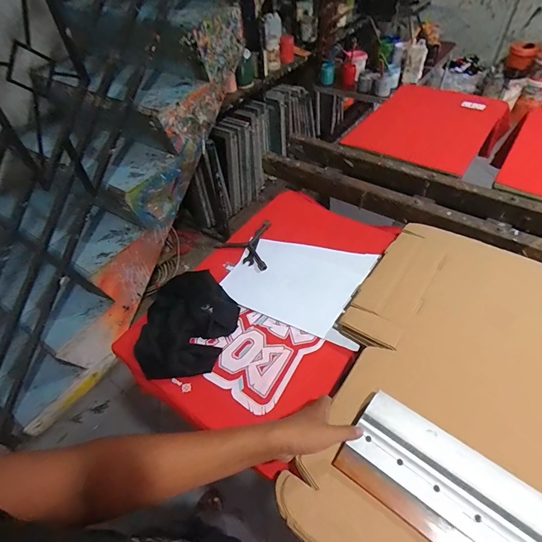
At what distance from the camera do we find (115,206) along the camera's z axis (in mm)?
1320

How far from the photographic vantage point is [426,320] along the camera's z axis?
23.92 inches

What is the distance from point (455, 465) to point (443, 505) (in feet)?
0.169

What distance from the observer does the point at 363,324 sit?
0.626 metres

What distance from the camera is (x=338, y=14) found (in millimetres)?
2182

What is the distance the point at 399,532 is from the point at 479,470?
13.2cm

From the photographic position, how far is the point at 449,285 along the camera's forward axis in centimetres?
65.7

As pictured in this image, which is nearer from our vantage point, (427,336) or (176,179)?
(427,336)

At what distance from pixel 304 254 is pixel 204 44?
1041 mm

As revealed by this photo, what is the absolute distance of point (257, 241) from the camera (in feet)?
2.720

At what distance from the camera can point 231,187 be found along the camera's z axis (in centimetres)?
206.6

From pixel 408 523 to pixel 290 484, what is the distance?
0.154 metres

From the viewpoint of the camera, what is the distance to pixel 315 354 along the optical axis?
631 mm

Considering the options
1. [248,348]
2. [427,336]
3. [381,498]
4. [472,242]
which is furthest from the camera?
[472,242]

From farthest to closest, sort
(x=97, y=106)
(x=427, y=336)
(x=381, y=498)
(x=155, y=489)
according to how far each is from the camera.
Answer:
(x=97, y=106) → (x=427, y=336) → (x=381, y=498) → (x=155, y=489)

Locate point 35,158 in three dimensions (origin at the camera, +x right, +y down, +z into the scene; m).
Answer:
(-1.034, -0.493, 1.469)

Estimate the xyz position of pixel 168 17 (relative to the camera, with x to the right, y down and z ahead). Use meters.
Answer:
(-0.370, -0.916, 1.212)

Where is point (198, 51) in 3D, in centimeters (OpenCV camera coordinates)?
(-28.1, -84.8, 129.4)

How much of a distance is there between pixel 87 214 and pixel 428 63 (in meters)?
2.176

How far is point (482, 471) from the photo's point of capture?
17.21 inches

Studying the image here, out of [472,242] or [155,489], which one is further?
[472,242]

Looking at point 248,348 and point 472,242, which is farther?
point 472,242

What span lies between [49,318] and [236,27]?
4.665 feet
